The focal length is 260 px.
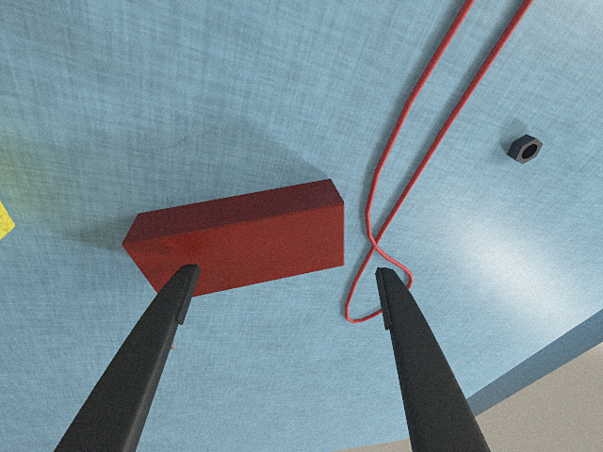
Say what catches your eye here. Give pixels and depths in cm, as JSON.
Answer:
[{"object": "block", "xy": [242, 237], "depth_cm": 12.0}, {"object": "nut", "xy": [519, 147], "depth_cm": 14.1}]

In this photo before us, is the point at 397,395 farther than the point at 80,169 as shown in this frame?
Yes

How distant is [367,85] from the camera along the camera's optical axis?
0.11 meters

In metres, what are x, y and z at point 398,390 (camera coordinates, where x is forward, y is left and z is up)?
(0.366, -0.135, -0.230)

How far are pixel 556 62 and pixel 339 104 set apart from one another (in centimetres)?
10.5

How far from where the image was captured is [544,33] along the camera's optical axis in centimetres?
11.3

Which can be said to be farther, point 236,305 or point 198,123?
point 236,305

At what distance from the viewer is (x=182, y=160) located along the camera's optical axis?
0.12m

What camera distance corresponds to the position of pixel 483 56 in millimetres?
115

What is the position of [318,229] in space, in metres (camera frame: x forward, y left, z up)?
(0.125, -0.008, -0.002)

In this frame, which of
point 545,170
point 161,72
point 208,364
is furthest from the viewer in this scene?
point 208,364

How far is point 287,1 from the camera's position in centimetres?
9.2

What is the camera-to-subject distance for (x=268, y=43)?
0.322 feet

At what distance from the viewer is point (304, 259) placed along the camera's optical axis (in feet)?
0.45

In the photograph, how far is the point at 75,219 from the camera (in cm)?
12.7

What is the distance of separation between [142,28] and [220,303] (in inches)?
6.08

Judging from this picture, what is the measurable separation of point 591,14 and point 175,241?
20.4 cm

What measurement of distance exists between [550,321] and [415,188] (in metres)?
0.31
